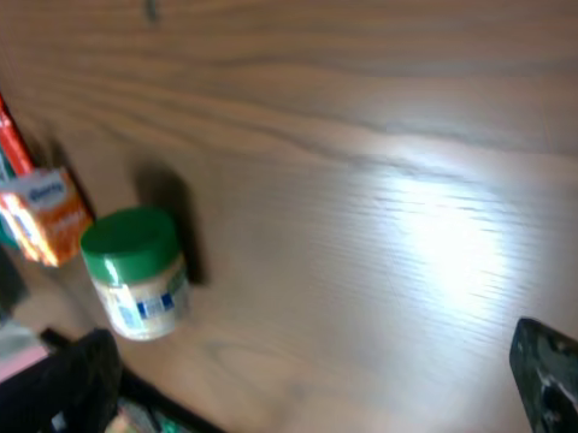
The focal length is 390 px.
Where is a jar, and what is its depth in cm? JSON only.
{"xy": [131, 251], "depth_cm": 26.5}
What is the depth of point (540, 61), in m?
0.137
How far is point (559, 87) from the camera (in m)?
0.138
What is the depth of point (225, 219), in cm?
27.5
